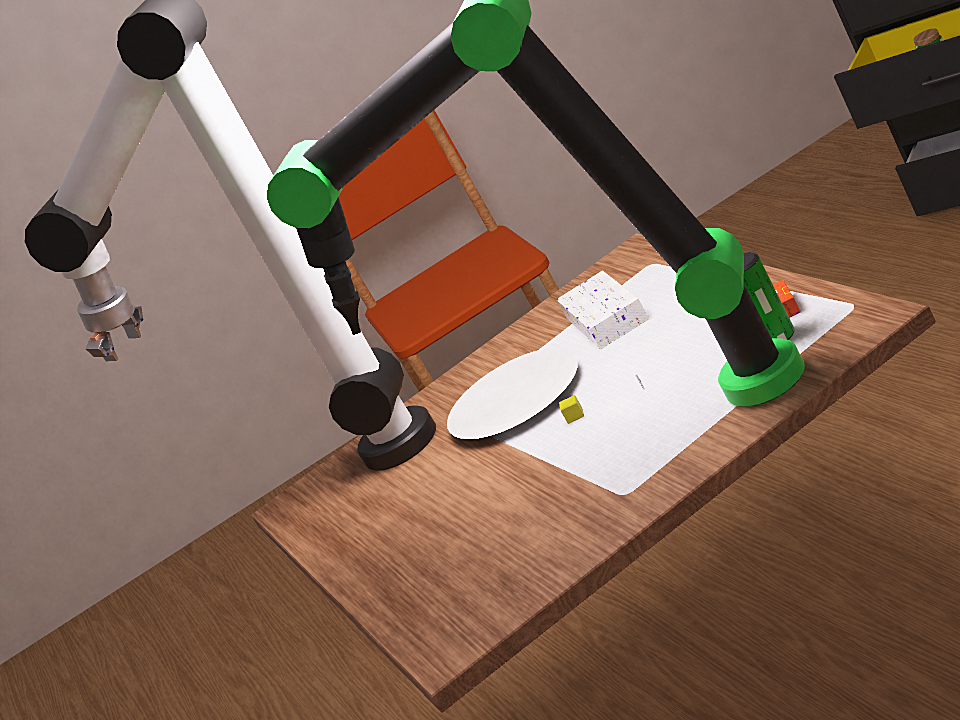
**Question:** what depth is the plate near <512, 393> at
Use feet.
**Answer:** Looks like 9 feet.

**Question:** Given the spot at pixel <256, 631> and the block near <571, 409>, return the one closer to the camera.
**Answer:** The block near <571, 409> is closest.

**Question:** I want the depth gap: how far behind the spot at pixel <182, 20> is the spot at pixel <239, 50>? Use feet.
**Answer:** Around 7 feet deeper.

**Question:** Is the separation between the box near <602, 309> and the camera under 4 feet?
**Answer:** No.

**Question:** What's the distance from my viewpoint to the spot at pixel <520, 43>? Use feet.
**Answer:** It's roughly 7 feet from the lens.

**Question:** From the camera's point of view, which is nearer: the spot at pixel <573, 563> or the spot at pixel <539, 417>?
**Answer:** That would be the spot at pixel <573, 563>.

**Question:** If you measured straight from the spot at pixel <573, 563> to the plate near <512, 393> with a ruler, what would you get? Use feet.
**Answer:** Estimated: 2 feet.

